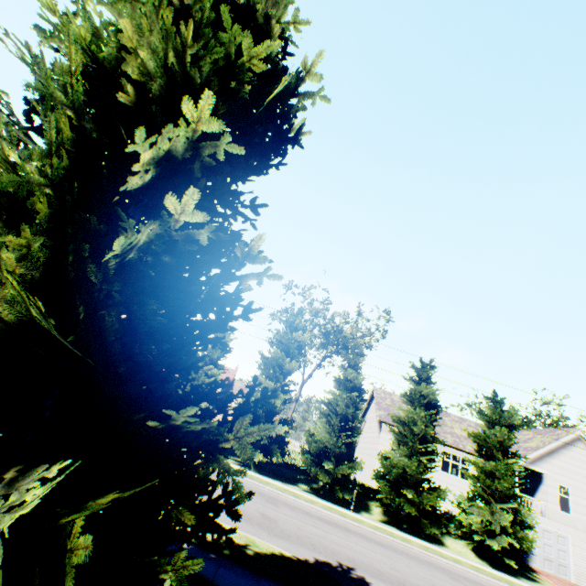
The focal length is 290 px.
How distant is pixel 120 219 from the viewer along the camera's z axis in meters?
3.60

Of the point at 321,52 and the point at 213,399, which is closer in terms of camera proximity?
the point at 213,399

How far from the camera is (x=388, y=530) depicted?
54.1 feet

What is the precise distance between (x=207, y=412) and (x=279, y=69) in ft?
16.8

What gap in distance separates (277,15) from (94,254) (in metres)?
4.20

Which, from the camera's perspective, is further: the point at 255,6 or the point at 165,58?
the point at 255,6

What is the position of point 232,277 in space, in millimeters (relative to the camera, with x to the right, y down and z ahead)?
(-666, -165, 3205)

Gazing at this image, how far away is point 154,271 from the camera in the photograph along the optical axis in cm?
335

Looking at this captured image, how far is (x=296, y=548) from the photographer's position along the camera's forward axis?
8398 millimetres

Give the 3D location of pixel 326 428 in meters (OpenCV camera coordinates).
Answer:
(2.38, 9.64, 20.91)

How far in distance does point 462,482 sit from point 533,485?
5.59 metres

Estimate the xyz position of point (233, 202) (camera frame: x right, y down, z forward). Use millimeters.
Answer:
(-820, -1252, 4066)

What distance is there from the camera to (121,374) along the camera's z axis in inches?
112

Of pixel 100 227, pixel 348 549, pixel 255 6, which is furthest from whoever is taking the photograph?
pixel 348 549

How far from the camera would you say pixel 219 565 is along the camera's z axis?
18.7 ft

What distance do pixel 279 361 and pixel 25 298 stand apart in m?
20.9

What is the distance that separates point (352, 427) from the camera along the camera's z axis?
69.0ft

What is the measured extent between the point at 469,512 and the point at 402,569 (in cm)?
1236

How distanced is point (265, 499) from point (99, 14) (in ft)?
51.8

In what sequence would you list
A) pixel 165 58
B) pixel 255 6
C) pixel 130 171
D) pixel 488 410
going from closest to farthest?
pixel 165 58, pixel 130 171, pixel 255 6, pixel 488 410

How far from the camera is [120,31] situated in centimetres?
321

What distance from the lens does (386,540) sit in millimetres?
14328

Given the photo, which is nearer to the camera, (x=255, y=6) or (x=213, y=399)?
(x=213, y=399)
